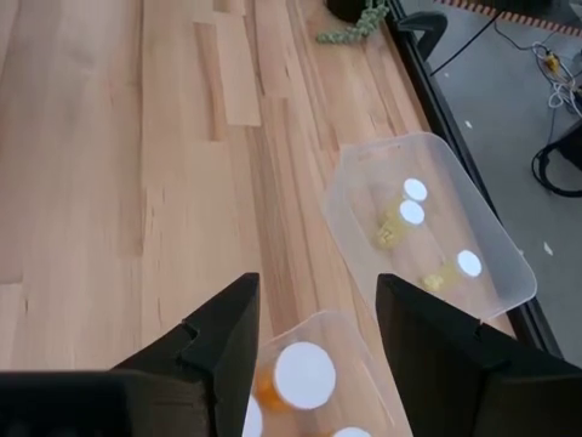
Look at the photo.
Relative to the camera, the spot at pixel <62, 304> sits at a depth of 31.5 cm.
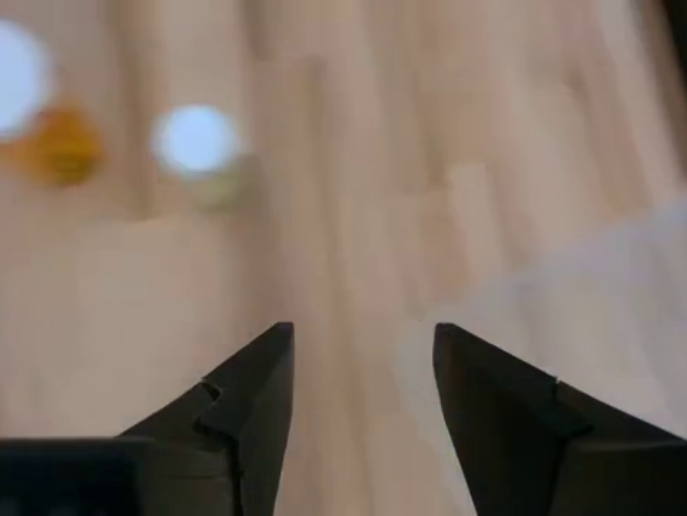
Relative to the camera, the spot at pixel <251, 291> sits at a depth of 22.4 cm.
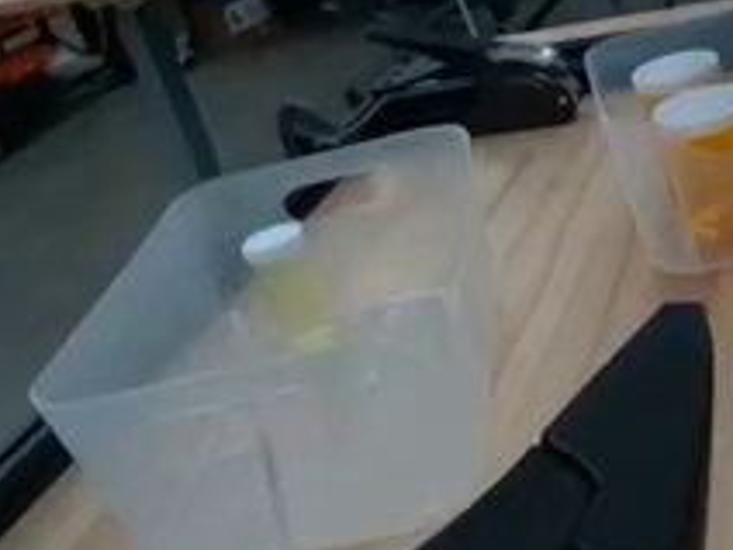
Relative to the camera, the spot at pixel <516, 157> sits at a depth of 70.9 cm.
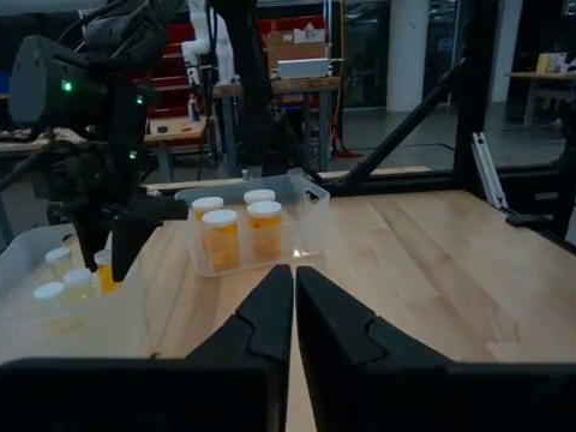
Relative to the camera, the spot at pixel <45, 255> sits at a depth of 46.6 cm.
